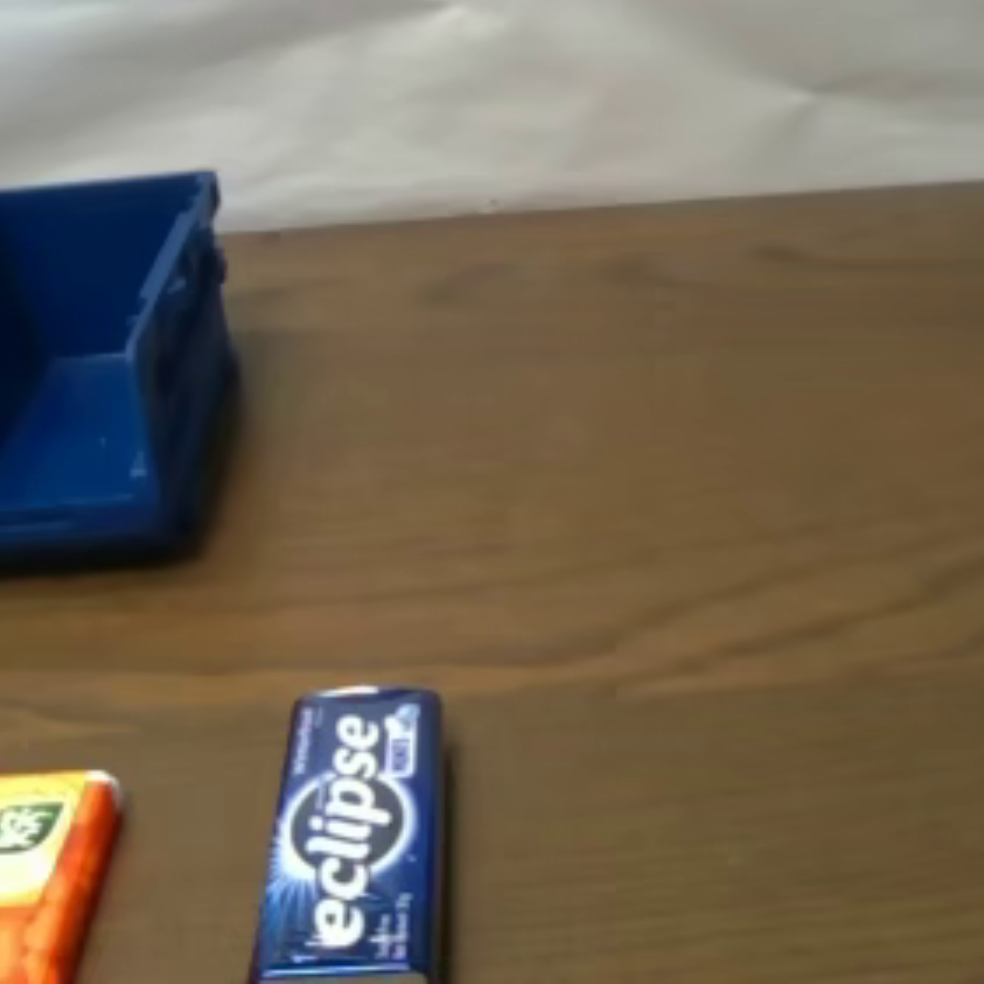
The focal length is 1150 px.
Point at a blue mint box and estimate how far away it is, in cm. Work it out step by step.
Location: (351, 891)
Edges: (274, 832), (442, 835)
Apparent size = √((442 − 274)² + (835 − 832)²) = 168 px
Actual size ≈ 3.9 cm
Depth = focal length × actual size / apparent size = 1150 × 3.9 / 168 = 26.7 cm
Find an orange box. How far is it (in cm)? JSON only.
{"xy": [33, 824], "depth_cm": 27.6}
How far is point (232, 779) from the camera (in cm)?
30.6
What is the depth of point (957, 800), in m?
0.287
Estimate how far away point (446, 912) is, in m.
0.269
